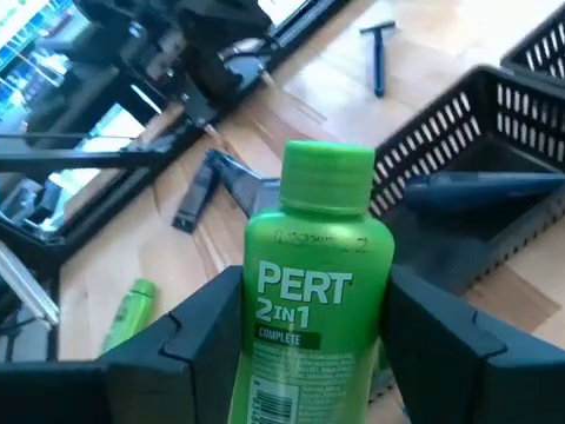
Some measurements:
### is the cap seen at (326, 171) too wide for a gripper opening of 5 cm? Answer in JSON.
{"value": false}

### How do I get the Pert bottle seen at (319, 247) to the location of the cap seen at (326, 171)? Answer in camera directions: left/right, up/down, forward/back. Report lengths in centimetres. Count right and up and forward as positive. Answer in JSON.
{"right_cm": 0.2, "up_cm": 1.7, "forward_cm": 0.2}

